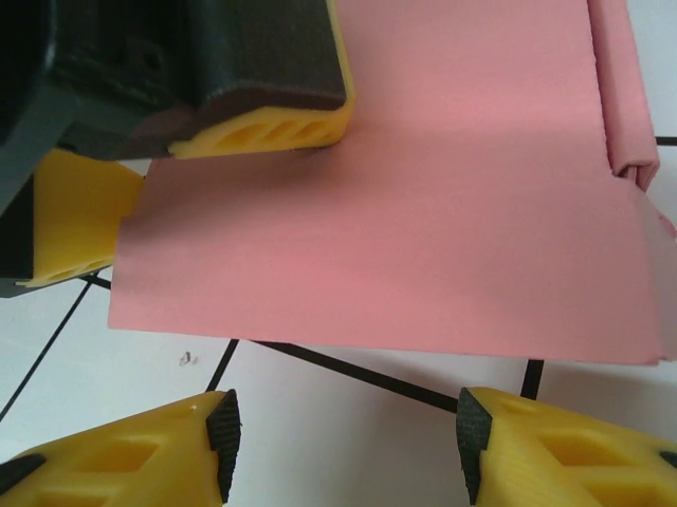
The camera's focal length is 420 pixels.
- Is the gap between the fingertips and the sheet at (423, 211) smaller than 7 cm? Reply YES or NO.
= YES
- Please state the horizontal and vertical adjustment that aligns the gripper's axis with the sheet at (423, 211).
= right 1.9 cm and up 3.7 cm
